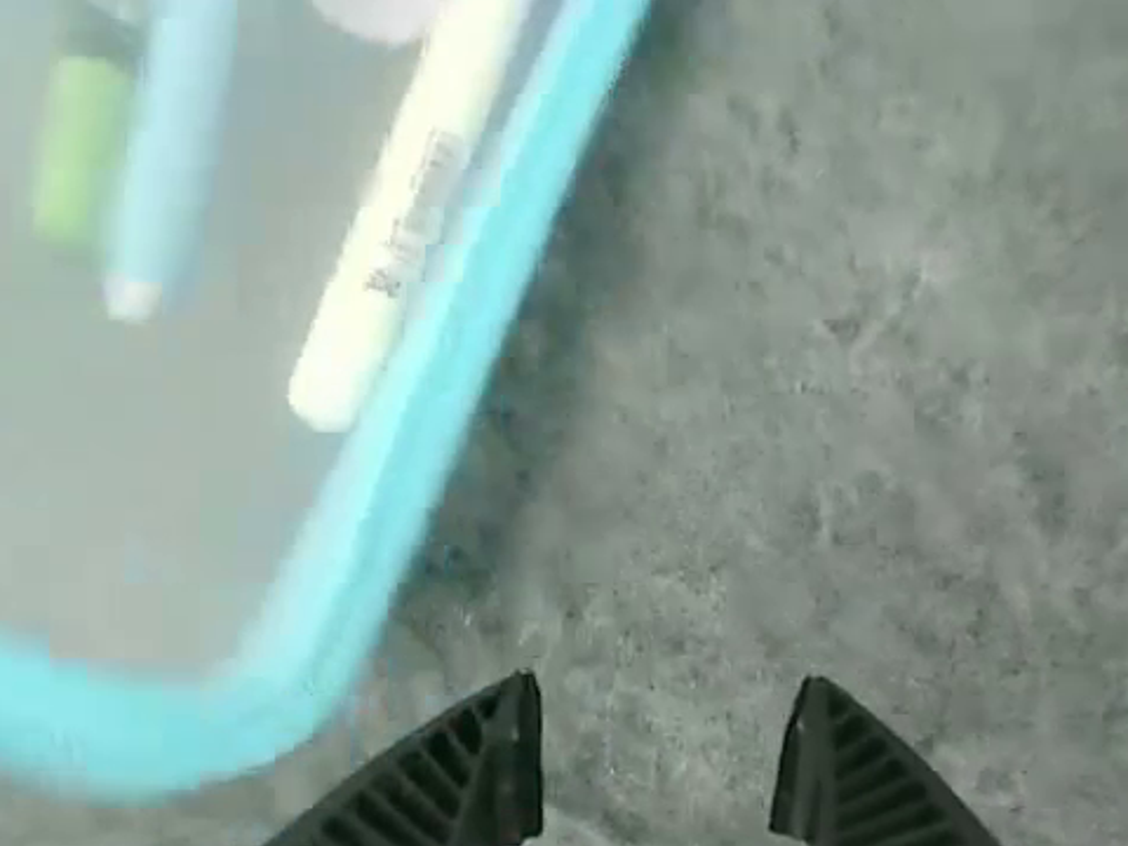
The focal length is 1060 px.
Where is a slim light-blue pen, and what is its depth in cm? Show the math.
Position in the image: (193, 29)
Edges: (130, 141), (217, 158)
Span in the image = √((217 − 130)² + (158 − 141)²) = 89 px
True span ≈ 1.5 cm
Depth = focal length × true span / span in the image = 1060 × 1.5 / 89 = 17.9 cm
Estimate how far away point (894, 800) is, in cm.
10.7
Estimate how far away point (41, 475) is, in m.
0.185
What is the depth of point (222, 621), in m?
0.189
